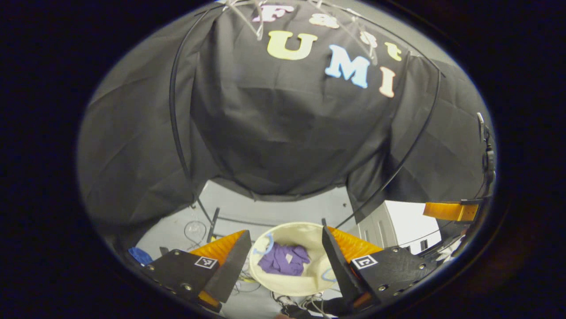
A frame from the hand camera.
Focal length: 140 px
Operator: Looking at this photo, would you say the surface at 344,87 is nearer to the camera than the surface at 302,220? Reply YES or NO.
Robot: YES
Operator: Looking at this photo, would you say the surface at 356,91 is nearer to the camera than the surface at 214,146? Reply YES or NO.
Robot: YES
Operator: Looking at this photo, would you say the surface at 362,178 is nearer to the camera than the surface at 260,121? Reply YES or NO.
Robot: NO
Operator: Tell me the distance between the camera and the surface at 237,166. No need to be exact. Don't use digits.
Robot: One hundred eight centimetres
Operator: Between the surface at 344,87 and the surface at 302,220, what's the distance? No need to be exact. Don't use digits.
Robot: One hundred sixteen centimetres
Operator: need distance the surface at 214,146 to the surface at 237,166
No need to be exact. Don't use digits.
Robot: Twenty-six centimetres
